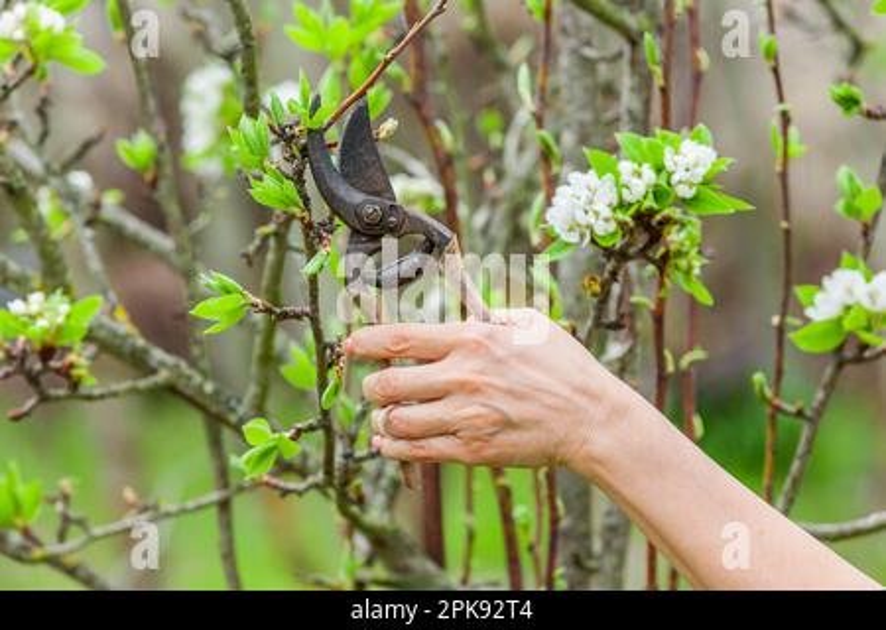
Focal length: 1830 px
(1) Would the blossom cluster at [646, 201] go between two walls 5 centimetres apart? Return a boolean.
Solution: False
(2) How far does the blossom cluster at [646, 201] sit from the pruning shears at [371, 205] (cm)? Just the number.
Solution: 12.3
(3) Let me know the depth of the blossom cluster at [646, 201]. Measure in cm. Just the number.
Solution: 73.2
